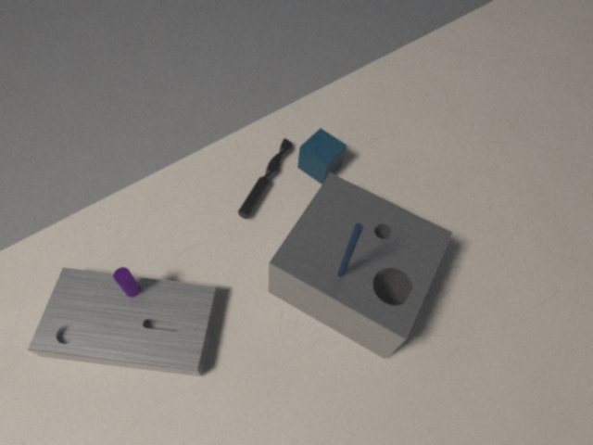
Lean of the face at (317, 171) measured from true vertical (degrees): 0
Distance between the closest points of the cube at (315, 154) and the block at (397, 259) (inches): 1
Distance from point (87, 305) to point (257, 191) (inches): 6
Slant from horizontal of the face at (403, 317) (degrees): 0
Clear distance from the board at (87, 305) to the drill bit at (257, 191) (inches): 3
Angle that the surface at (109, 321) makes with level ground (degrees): 0
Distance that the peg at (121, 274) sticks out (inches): 1
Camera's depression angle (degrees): 59
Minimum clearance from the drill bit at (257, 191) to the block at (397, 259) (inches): 2
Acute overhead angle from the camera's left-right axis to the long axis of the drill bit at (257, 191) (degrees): 65
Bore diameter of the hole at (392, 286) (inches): 1
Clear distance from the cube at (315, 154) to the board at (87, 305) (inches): 5
